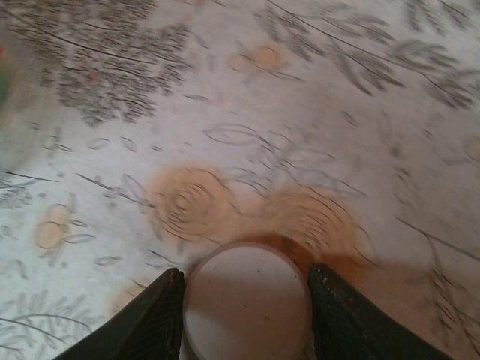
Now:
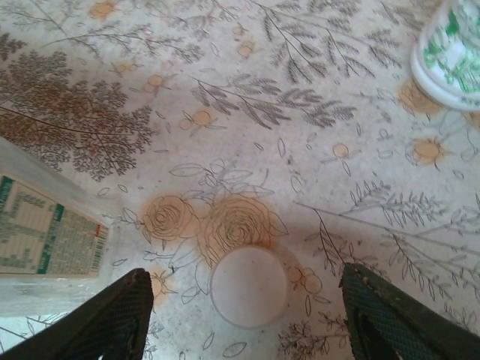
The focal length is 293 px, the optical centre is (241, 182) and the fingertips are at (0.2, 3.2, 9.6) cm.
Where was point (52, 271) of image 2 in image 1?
out of view
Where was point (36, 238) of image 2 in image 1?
out of view
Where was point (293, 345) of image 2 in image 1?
out of view
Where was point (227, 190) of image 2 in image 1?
[292, 178]
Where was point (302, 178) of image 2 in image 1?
[412, 183]
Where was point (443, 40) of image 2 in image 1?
out of view
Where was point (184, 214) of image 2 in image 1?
[219, 204]
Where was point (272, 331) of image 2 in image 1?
out of view
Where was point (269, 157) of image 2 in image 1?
[364, 140]
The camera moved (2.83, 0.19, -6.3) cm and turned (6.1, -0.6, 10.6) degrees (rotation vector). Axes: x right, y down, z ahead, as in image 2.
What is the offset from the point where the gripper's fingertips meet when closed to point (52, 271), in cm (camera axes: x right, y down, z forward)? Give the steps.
Same point in image 1: out of view, so can't triangulate
Depth by eye ≈ 11.6 cm
Right of the camera = (x - centre x) * depth / focal length = (52 - 241) * 11.6 / 293 = -7.5 cm
Down from the camera = (y - centre y) * depth / focal length = (271 - 182) * 11.6 / 293 = 3.5 cm
From the fingertips = (right, down, depth) - fingertips = (-7.5, 3.5, 11.6) - (0.2, 3.2, 9.6) = (-7.7, 0.3, 2.0) cm
Between the fingers? no
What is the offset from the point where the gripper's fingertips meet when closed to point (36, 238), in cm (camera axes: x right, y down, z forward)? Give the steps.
Same point in image 1: out of view, so can't triangulate
Depth by eye ≈ 10.7 cm
Right of the camera = (x - centre x) * depth / focal length = (36 - 241) * 10.7 / 293 = -7.5 cm
Down from the camera = (y - centre y) * depth / focal length = (238 - 182) * 10.7 / 293 = 2.0 cm
From the fingertips = (right, down, depth) - fingertips = (-7.5, 2.0, 10.7) - (0.2, 3.2, 9.6) = (-7.7, -1.2, 1.1) cm
Between the fingers? no
